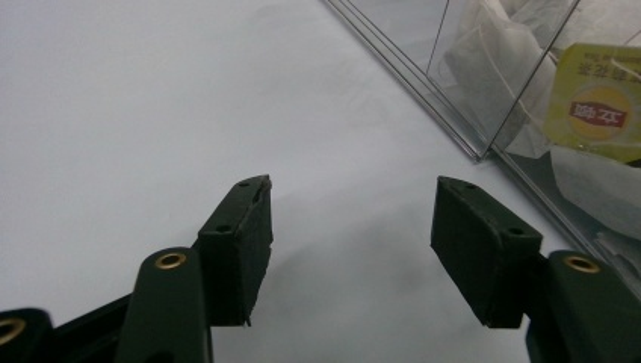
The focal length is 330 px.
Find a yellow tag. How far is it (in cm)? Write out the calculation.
Position in the image: (593, 120)
Opposite edges: (591, 152), (599, 45)
Span in pixels = √((599 − 591)² + (152 − 45)²) = 107 px
Physical span ≈ 3.1 cm
Depth = focal length × physical span ÷ span in pixels = 330 × 3.1 ÷ 107 = 9.6 cm
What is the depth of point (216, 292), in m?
0.068
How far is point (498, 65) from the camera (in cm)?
12.1
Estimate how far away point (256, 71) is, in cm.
18.1
